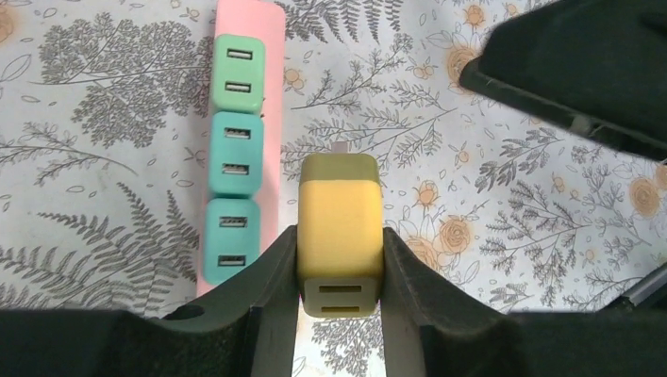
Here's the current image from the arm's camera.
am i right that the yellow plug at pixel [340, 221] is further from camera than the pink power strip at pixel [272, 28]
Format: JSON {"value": false}
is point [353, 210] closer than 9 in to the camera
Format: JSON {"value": true}
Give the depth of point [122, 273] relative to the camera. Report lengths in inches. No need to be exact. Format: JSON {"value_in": 9}
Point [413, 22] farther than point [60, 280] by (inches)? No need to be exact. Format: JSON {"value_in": 4}
